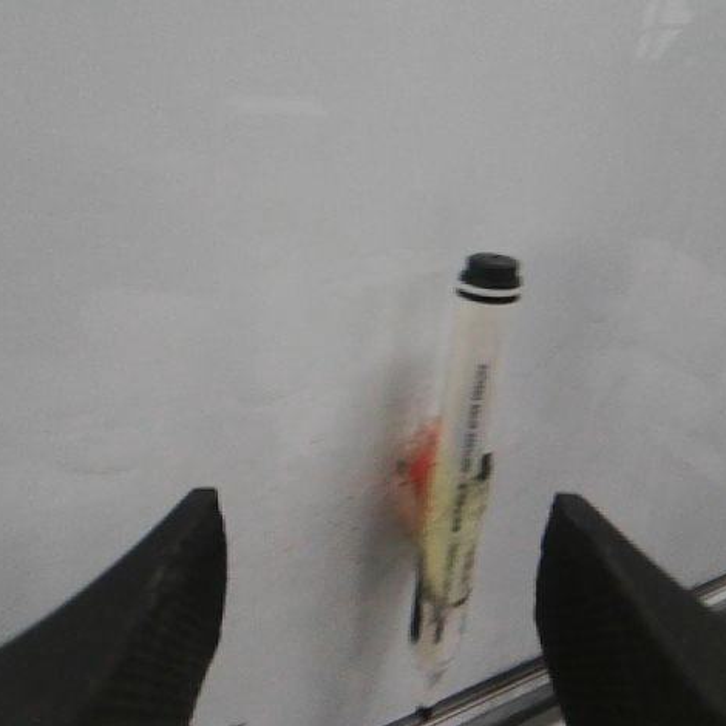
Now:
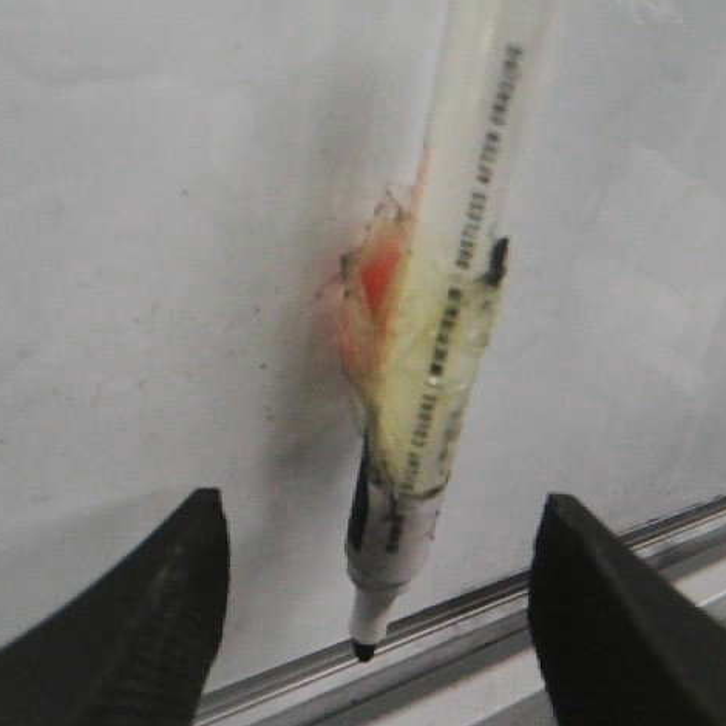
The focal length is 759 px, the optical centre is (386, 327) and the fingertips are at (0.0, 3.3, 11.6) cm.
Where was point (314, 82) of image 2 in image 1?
[381, 374]
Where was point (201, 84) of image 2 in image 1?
[324, 387]
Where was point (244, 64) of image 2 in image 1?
[345, 373]
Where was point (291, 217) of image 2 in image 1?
[369, 443]
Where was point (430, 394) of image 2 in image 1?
[454, 542]
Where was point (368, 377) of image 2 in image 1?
[417, 534]
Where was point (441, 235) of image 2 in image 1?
[451, 455]
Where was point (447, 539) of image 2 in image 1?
[475, 634]
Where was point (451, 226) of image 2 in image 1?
[457, 451]
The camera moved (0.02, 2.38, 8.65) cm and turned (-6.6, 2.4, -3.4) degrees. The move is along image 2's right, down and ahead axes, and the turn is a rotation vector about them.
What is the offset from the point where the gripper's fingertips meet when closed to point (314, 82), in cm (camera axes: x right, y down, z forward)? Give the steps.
Same point in image 1: (381, 374)
Lens distortion: small
With the camera's turn undone = (381, 374) rotated by (6.6, -2.4, 3.4) degrees = (349, 285)
Shift in y = 285 − 82 = 203 px
Pixels from centre = 285 − 327 = -42 px
Depth = (focal length × move down − pixels from centre × move ahead) / shift = (759 × 2.38 − (-42) × 8.65) / 203 = (1806.42 − (-363.3)) / 203 = 2169.72 / 203 = 10.7 cm
Right of the camera = (x − centre x) × depth / focal length = (314 − 386) × 10.7 / 759 = -1.0 cm
Down from the camera = (y − centre y) × depth / focal length = (82 − 327) × 10.7 / 759 = -3.5 cm
From the fingertips = (right, down, depth) − fingertips = (-1.0, -3.5, 10.7) − (0.0, 3.3, 11.6) = (-1.0, -6.8, -0.9) cm
Between the fingers? no
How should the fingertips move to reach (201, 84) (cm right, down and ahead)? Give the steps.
Same point in image 1: (324, 387)
Lens distortion: small
With the camera's turn undone = (324, 387) rotated by (6.6, -2.4, 3.4) degrees = (291, 295)
Shift in y = 295 − 84 = 211 px
Pixels from centre = 295 − 327 = -32 px
Depth = (focal length × move down − pixels from centre × move ahead) / shift = (759 × 2.38 − (-32) × 8.65) / 211 = (1806.42 − (-276.8)) / 211 = 2083.22 / 211 = 9.9 cm
Right of the camera = (x − centre x) × depth / focal length = (201 − 386) × 9.9 / 759 = -2.4 cm
Down from the camera = (y − centre y) × depth / focal length = (84 − 327) × 9.9 / 759 = -3.2 cm
From the fingertips = (right, down, depth) − fingertips = (-2.4, -3.2, 9.9) − (0.0, 3.3, 11.6) = (-2.4, -6.5, -1.7) cm
Between the fingers? no
